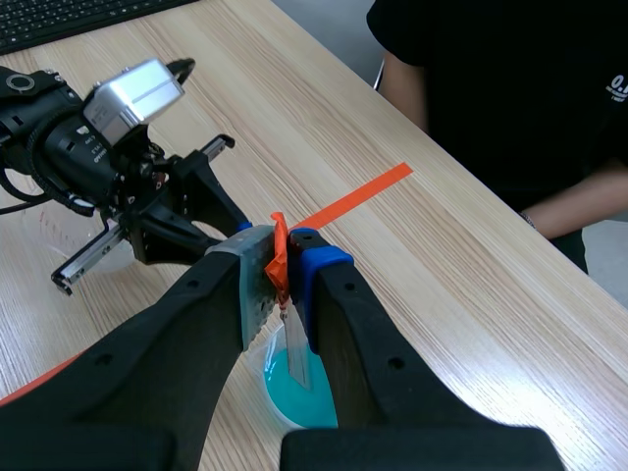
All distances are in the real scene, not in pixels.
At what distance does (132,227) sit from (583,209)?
0.653m

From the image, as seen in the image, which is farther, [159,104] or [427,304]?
[427,304]

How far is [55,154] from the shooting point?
24.8 centimetres

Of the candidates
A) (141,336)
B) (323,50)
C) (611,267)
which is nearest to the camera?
(141,336)

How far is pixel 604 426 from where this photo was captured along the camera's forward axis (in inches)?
14.74

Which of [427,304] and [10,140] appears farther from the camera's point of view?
[427,304]

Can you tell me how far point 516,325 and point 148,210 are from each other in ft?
1.275

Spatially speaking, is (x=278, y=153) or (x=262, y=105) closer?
(x=278, y=153)

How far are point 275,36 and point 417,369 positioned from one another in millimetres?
686

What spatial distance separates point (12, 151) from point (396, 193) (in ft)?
1.285

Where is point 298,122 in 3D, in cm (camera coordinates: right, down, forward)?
(-3.0, -15.9, 54.9)

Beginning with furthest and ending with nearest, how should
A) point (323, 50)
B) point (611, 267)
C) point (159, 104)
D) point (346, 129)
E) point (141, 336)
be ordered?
point (611, 267)
point (323, 50)
point (346, 129)
point (159, 104)
point (141, 336)

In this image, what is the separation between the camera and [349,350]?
74 millimetres

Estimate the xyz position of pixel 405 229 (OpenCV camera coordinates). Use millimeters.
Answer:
(105, -5, 472)

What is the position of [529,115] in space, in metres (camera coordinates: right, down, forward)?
(0.292, -0.165, 0.530)

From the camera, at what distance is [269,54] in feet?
2.038

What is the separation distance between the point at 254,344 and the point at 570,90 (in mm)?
494

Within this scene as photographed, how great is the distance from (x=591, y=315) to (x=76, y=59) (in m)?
0.791

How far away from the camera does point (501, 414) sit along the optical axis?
0.374m

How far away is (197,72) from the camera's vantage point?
59.0 cm

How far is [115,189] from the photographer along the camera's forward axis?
245 mm

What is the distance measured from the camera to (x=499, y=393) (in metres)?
0.383

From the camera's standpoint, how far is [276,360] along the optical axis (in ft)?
1.186
